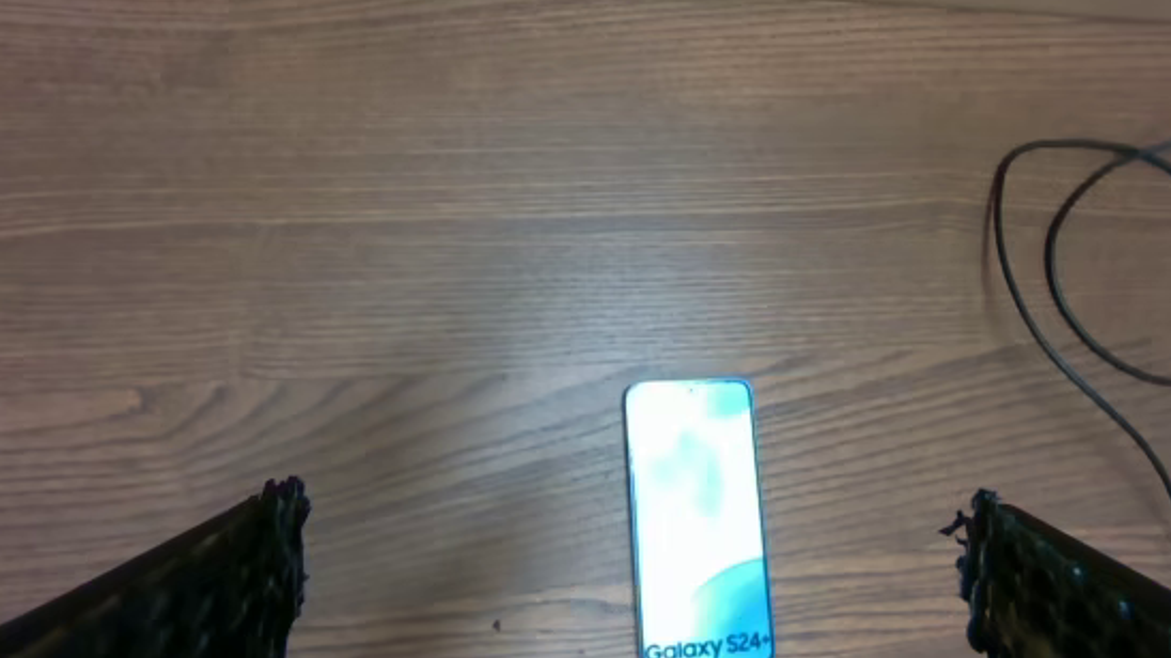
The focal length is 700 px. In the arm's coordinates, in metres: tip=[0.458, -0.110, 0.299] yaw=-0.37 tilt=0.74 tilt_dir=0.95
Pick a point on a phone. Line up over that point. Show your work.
Phone: pixel (704, 588)
Spot straight below the gripper: (517, 483)
Error right in the image ≈ 0.104 m
Error up in the image ≈ -0.054 m
Image right, in the arm's axes = (cos(yaw), sin(yaw)) = (cos(-0.37), sin(-0.37)) = (0.932, -0.362)
Image up, in the arm's axes = (-sin(yaw), cos(yaw)) = (0.362, 0.932)
Move = error right × image right + error up × image up = 0.104 × (0.932, -0.362) + (-0.054) × (0.362, 0.932) = (0.077, -0.088) m
New position = tip + move = (0.458, -0.110) + (0.077, -0.088) = (0.535, -0.198) m
Distance to move = √(0.077² + (-0.088)²) = 0.117 m
Lined up already (within 0.02 m)? 0.117 ≥ 0.02, so no
